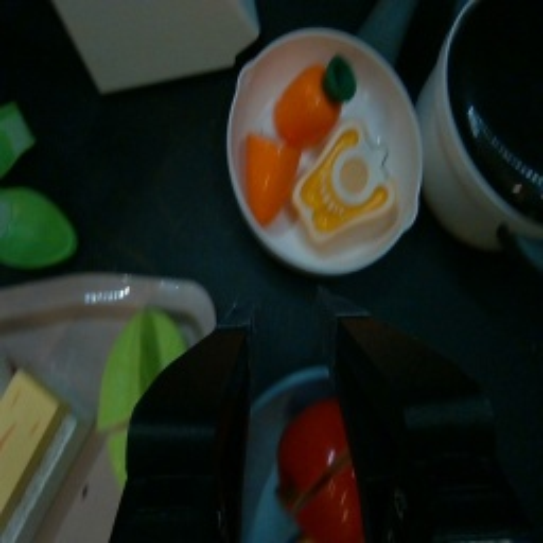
<question>Does the surface at (x=474, y=90) lie beyond 290 mm of the camera? Answer yes or no.</question>
<answer>no</answer>
<question>How distant is the surface at (x=342, y=221) from the surface at (x=90, y=174)?</question>
<answer>approx. 171 mm</answer>
<question>how far away is the tomato at (x=319, y=471) from the camera in this shot</question>
<answer>approx. 163 mm</answer>
<question>depth from camera for the surface at (x=90, y=174)</question>
<answer>approx. 226 mm</answer>
